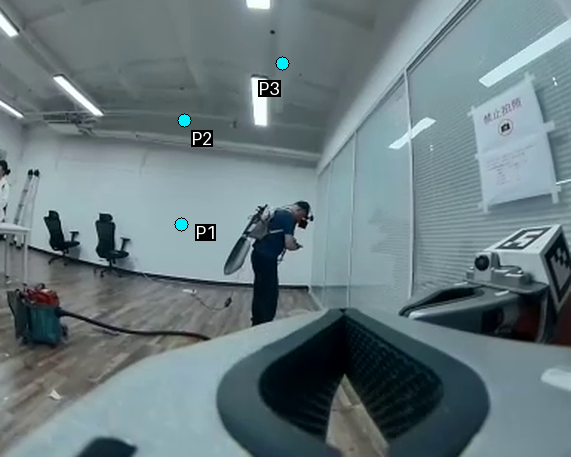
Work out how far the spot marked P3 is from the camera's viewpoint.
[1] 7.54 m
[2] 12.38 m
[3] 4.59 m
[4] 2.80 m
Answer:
4
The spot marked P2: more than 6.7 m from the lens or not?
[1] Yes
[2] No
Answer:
2
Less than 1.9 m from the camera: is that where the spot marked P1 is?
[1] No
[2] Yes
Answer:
1
